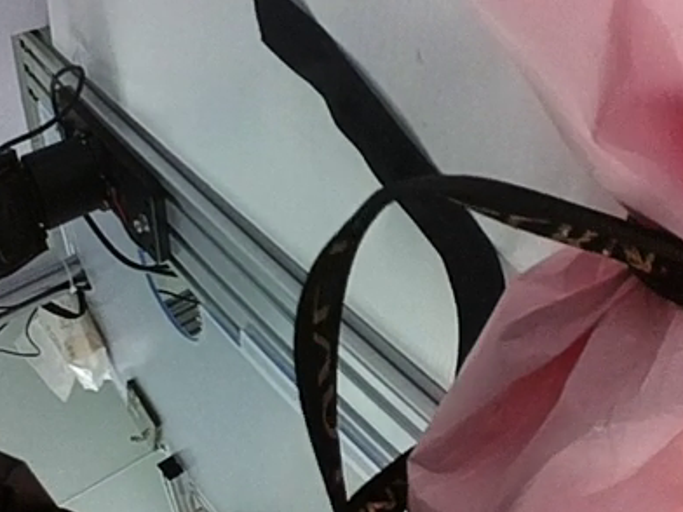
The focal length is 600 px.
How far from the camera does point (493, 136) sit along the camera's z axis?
0.184 meters

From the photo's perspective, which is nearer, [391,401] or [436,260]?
[436,260]

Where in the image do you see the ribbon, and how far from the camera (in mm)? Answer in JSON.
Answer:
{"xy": [664, 274], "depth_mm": 101}

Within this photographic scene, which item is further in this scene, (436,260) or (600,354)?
(436,260)

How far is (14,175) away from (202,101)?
168 millimetres

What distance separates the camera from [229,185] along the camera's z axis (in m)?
0.343

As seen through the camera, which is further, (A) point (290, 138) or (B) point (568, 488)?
(A) point (290, 138)

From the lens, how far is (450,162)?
0.204m

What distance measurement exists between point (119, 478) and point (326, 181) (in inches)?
68.35

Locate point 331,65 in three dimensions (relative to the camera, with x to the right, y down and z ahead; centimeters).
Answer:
(-0.4, -7.5, 22.9)

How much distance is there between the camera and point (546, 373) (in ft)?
0.386

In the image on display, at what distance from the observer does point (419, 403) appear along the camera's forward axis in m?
0.269

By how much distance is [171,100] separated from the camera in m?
0.354

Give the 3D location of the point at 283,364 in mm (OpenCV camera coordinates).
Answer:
(-34, 64, 350)

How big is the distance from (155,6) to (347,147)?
6.71 inches

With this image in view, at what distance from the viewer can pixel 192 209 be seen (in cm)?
37.0

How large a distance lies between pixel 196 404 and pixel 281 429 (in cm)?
17.8

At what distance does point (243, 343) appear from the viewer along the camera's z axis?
0.380 meters
